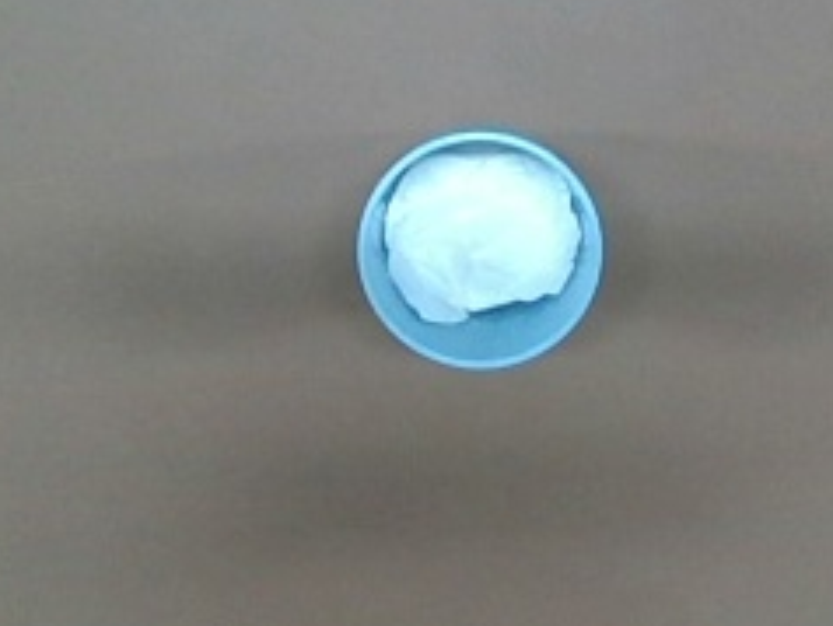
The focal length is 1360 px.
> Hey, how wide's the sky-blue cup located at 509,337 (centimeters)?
Roughly 9.0 cm.
